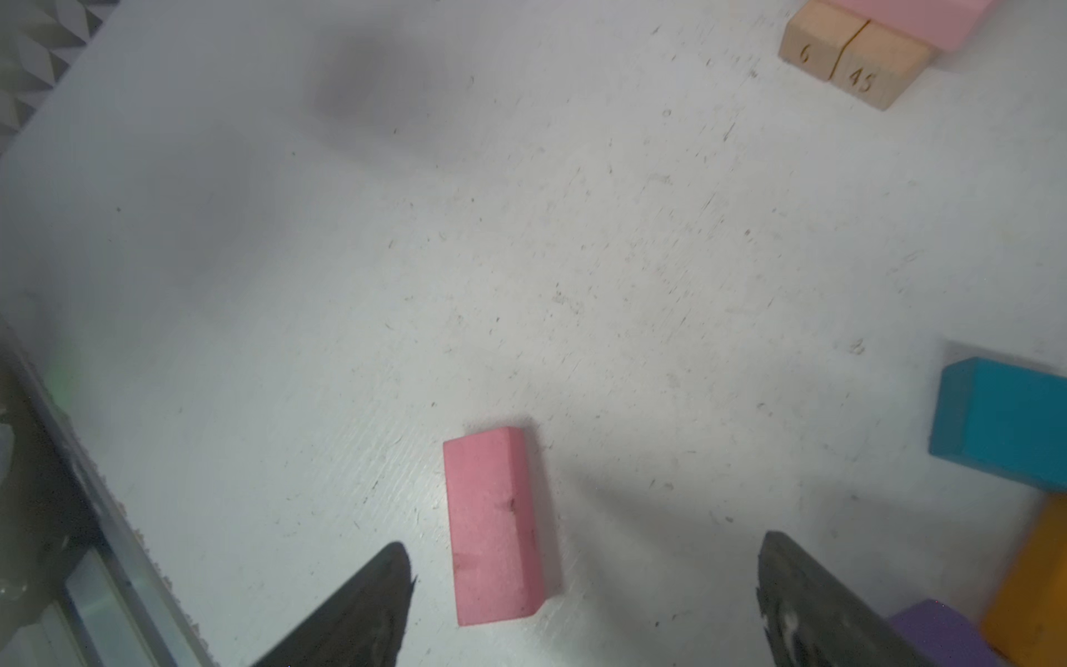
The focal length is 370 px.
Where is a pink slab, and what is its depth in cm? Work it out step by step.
Position in the image: (498, 575)
Endpoints: (450, 530), (534, 521)
Apparent size = sqrt((534 - 450)^2 + (530 - 521)^2) = 84 px
Real size: about 3.0 cm
Depth = focal length * real size / apparent size = 370 * 3.0 / 84 = 13.2 cm
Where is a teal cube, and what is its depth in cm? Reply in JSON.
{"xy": [998, 392], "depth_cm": 10.6}
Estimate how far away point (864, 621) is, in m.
0.06
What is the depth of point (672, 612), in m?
0.12
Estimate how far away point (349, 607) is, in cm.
6.7
